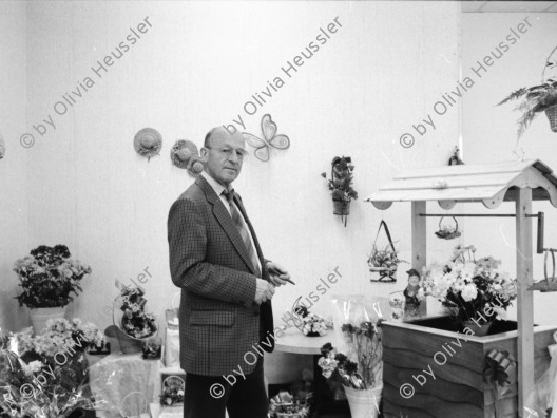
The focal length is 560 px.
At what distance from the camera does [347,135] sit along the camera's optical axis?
480 cm

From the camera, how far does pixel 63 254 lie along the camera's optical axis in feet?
13.8

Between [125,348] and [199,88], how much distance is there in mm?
2141

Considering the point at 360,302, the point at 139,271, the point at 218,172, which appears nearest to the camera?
the point at 218,172

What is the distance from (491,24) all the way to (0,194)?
442 cm

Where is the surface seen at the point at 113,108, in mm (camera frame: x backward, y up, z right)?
(-4611, 824, -1350)

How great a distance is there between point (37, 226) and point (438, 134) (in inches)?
136

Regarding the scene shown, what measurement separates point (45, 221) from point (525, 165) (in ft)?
11.9

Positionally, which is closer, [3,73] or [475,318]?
[475,318]

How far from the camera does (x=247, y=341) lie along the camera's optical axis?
2.40 metres

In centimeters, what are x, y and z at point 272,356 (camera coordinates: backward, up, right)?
(-467, -122, -5)

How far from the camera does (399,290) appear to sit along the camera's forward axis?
4787mm

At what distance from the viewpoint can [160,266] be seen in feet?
15.2

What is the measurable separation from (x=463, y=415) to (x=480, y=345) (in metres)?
0.34

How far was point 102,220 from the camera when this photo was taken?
4.59m

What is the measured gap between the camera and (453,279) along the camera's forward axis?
8.64 ft

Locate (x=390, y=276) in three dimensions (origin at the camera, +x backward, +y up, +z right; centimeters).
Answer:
(-435, -52, 87)

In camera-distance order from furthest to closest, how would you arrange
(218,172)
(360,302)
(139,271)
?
(139,271) → (360,302) → (218,172)

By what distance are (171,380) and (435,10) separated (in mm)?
3710

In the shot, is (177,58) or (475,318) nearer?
(475,318)

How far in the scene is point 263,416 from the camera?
8.36ft

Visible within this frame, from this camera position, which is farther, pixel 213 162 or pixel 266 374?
pixel 266 374

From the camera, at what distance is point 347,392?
142 inches
